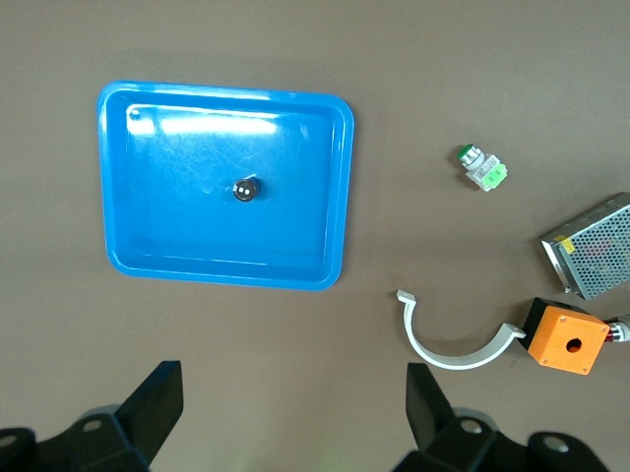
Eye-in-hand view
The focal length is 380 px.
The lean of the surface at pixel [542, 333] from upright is 5°.
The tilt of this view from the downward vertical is 14°.
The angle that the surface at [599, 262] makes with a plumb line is 89°.
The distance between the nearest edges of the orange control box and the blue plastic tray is 28 cm.
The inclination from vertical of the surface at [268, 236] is 90°.
